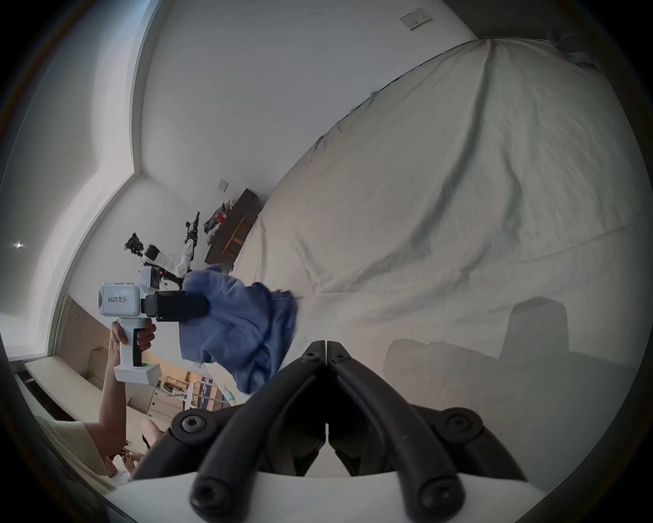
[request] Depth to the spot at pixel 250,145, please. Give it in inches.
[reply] 53.9 in.
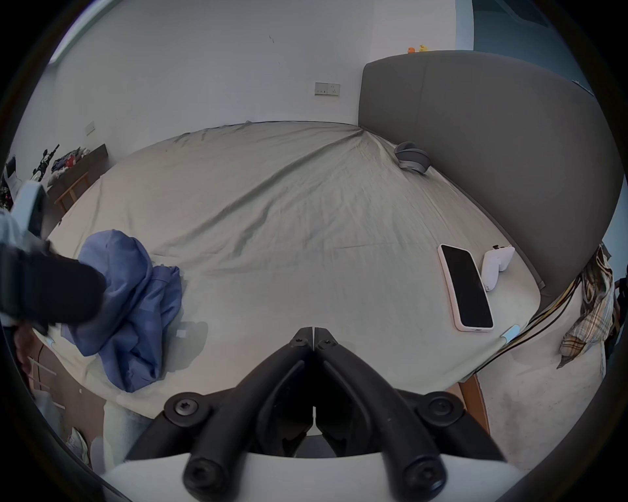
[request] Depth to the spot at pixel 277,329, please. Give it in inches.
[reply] 7.2 in.
